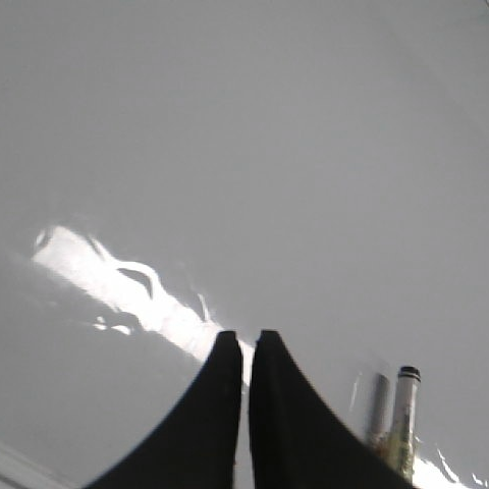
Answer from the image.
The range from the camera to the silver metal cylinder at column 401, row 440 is 0.31 meters.
